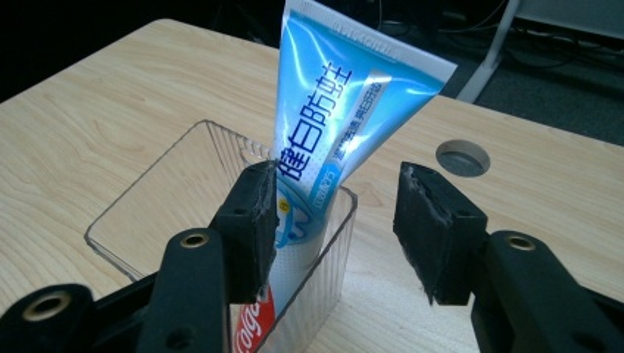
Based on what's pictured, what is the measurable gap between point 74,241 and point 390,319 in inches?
10.78

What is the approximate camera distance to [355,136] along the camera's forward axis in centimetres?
10.6

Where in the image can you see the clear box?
(174, 200)

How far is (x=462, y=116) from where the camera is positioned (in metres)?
0.35

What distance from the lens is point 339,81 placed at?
107mm

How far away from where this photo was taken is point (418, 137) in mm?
331

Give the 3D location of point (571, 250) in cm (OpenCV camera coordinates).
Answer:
(19.9, 5.7, 24.3)

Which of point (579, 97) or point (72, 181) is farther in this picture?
point (579, 97)

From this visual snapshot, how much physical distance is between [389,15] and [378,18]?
79 millimetres

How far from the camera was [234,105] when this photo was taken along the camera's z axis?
388mm

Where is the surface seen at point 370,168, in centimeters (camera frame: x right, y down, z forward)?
(5.7, -0.8, 30.9)

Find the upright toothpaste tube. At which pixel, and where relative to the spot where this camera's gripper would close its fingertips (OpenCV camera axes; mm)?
[346, 111], offset (3, -28, -5)

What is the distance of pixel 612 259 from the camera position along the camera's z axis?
23.7 cm

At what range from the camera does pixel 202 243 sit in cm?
6.7

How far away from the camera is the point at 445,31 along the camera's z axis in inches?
66.22

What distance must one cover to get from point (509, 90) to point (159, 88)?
4.707 feet

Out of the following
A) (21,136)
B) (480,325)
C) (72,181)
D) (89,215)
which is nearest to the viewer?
(480,325)

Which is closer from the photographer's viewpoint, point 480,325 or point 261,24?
point 480,325

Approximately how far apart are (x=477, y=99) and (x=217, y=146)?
139.9cm
